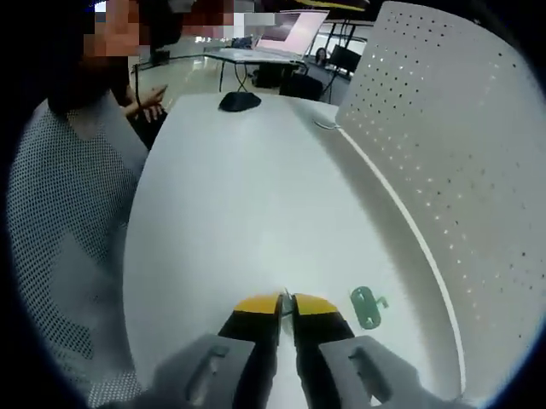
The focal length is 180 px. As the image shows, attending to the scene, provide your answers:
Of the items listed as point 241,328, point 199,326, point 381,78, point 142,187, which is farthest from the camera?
point 381,78

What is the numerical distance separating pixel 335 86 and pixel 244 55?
2.053 meters

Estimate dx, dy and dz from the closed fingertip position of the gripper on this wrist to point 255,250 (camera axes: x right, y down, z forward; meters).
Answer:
(-0.037, -0.017, 0.034)

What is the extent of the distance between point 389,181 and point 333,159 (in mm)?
107

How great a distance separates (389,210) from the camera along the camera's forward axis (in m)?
0.248

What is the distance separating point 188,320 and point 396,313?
0.206 m

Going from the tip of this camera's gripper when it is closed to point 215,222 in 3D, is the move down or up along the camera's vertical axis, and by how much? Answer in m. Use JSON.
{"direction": "up", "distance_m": 0.042}

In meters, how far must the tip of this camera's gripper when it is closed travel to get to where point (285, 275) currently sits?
0.027

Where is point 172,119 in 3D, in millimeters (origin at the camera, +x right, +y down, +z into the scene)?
(-216, -175, 274)

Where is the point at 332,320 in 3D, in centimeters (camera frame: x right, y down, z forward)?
(2.3, 5.2, 7.0)

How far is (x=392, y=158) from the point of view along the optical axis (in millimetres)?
261

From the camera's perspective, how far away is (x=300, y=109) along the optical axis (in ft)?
1.362

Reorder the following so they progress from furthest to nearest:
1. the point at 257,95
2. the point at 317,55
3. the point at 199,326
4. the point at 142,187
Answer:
the point at 317,55
the point at 257,95
the point at 142,187
the point at 199,326

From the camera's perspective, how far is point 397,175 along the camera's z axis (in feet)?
0.843

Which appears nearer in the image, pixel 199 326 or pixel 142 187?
pixel 199 326

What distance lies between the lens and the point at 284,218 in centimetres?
19.2

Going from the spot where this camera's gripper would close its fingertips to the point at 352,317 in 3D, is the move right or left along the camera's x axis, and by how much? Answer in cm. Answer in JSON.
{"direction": "right", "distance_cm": 5.4}

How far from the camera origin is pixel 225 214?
17.7cm

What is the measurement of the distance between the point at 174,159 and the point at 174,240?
125mm

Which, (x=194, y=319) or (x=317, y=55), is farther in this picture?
(x=317, y=55)

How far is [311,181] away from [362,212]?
3.16 inches

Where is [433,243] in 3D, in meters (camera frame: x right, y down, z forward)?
(0.225, 0.051, 0.197)

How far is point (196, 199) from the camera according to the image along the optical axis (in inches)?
7.04

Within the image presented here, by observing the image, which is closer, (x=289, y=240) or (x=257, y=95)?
(x=289, y=240)

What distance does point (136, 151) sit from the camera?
187mm

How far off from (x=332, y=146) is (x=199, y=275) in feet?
1.004

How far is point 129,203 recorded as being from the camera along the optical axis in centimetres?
15.5
